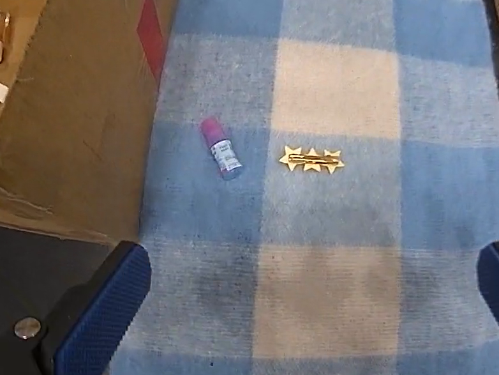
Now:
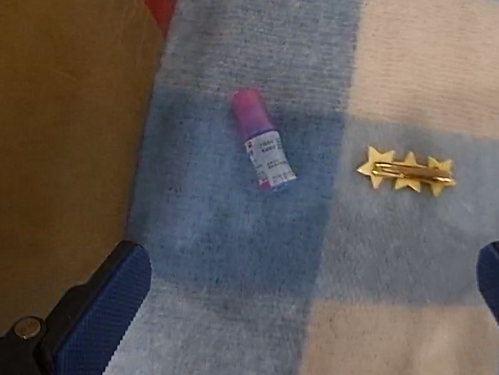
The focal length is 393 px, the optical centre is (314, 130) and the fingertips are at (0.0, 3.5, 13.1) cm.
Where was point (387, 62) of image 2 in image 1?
[294, 96]
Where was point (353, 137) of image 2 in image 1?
[276, 142]
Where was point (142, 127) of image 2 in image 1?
[148, 145]
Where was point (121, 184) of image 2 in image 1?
[139, 175]
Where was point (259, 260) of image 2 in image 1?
[223, 220]
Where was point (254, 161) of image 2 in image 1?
[217, 158]
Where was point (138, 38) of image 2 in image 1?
[147, 93]
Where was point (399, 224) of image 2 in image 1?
[310, 192]
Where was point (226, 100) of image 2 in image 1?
[197, 125]
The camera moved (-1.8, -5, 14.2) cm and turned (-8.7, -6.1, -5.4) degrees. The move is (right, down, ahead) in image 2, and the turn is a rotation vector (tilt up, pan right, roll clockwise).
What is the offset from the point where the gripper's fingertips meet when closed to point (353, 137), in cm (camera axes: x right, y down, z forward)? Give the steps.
Match in image 1: (276, 142)
Lens distortion: small
With the camera's turn undone = (276, 142) rotated by (8.7, 6.1, 5.4) degrees = (320, 81)
Parallax in y = 81 - 137 = -56 px
Pixels from centre = 81 - 130 = -49 px
Depth = (focal length · move down - pixels from centre · move ahead) / parallax = (393 · (-5) - (-49) · 14.2) / (-56) = (-1965 - (-695.8)) / (-56) = -1269.2 / (-56) = 22.7 cm
Right of the camera = (x - centre x) · depth / focal length = (353 - 314) · 22.7 / 393 = 2.3 cm
Down from the camera = (y - centre y) · depth / focal length = (137 - 130) · 22.7 / 393 = 0.4 cm
Offset = (right, down, depth) - fingertips = (2.3, 0.4, 22.7) - (0.0, 3.5, 13.1) = (2.3, -3.1, 9.6) cm
Is that point where the fingertips would close? no
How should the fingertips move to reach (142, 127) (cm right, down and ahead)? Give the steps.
Match in image 1: (148, 145)
Lens distortion: significant, but it mostly cancels in the depth
With the camera's turn undone = (148, 145) rotated by (8.7, 6.1, 5.4) degrees = (196, 72)
Parallax in y = 72 - 127 = -55 px
Pixels from centre = 72 - 130 = -58 px
Depth = (focal length · move down - pixels from centre · move ahead) / parallax = (393 · (-5) - (-58) · 14.2) / (-55) = (-1965 - (-823.6)) / (-55) = -1141.4 / (-55) = 20.8 cm
Right of the camera ≈ -9.7 cm
Down from the camera ≈ -0.1 cm
Offset = (right, down, depth) - fingertips = (-9.7, -0.1, 20.8) - (0.0, 3.5, 13.1) = (-9.7, -3.6, 7.7) cm
Is that point where the fingertips would close? no
